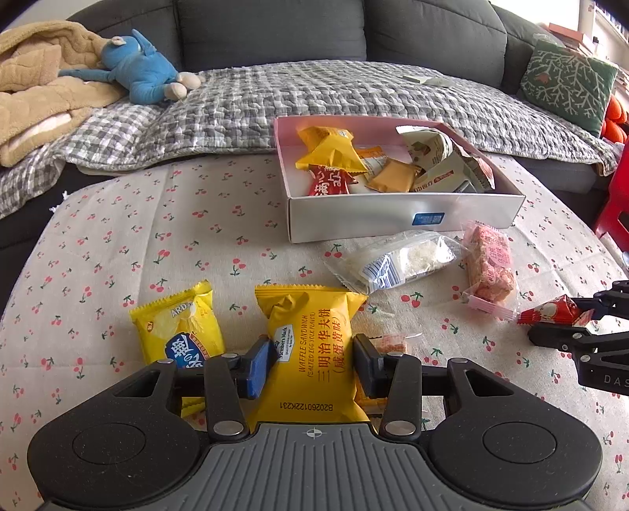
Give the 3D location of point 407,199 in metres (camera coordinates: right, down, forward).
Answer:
(0.076, -0.059, 0.228)

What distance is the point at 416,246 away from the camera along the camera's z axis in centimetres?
22.1

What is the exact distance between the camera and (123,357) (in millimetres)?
174

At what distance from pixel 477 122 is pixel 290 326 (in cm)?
49.1

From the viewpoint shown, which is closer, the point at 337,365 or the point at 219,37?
the point at 337,365

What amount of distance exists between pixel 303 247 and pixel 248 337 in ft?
0.31

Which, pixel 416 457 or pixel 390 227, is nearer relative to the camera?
pixel 416 457

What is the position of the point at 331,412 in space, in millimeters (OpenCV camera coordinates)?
(7, 58, 110)

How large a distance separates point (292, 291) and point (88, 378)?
0.553 feet

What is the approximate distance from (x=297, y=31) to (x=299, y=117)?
571 millimetres

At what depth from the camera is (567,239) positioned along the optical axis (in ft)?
0.90

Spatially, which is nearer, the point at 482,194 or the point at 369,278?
the point at 369,278

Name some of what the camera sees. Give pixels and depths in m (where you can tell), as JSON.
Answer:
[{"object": "yellow waffle sandwich packet", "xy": [310, 326], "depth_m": 0.142}, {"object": "pink bar packet", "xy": [491, 263], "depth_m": 0.201}, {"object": "yellow chips packet", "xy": [177, 326], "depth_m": 0.167}, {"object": "blue plush toy", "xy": [137, 74], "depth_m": 0.465}, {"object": "clear white rice-cracker packet", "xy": [400, 259]}]

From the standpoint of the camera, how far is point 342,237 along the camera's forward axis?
249mm

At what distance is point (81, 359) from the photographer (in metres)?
0.17

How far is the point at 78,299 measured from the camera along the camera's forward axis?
20.4 centimetres

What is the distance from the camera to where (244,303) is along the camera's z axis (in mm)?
213

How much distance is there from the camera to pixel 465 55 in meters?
0.71
